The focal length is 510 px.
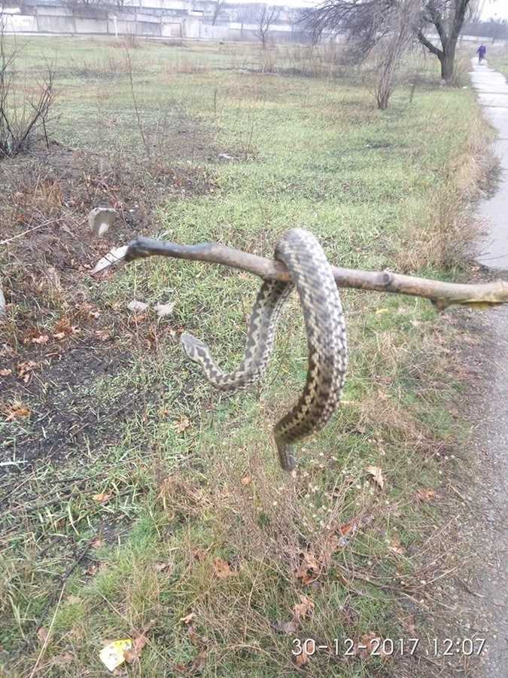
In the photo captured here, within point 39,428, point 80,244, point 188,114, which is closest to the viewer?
point 39,428

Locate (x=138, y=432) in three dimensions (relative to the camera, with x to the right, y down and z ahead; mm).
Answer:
(-910, 730, 3986)

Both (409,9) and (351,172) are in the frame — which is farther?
(409,9)

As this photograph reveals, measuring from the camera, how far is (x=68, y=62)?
939 inches

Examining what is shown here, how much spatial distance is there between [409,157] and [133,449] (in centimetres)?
1015

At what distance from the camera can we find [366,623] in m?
2.70

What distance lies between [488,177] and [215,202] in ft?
18.7

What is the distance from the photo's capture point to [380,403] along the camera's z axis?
4.02 meters

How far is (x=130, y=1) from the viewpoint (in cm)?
5569

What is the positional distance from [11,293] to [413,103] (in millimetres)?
18348

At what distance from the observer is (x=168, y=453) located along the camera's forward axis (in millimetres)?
3725

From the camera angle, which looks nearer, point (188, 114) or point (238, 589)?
point (238, 589)

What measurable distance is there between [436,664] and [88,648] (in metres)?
1.77

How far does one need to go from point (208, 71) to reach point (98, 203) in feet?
67.9

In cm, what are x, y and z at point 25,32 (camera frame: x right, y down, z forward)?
(-1814, -2434, 4041)

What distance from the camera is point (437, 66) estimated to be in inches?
1259

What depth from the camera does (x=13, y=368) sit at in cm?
460

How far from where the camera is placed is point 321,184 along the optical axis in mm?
9836

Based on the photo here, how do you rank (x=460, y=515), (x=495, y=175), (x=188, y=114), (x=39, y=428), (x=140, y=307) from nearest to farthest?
(x=460, y=515), (x=39, y=428), (x=140, y=307), (x=495, y=175), (x=188, y=114)

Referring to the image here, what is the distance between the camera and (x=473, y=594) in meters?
2.90

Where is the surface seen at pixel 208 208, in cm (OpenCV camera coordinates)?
(-72, -205, 796)

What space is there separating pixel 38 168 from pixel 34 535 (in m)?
7.08

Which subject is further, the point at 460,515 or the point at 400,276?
the point at 460,515
